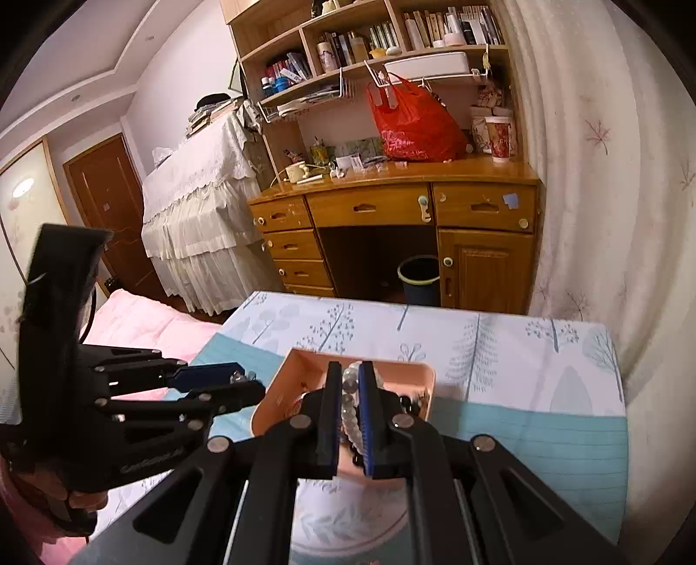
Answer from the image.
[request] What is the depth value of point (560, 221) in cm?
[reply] Approx. 43.2 cm
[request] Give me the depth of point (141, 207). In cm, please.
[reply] Approx. 242.6 cm
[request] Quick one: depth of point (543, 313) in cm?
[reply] Approx. 51.8 cm
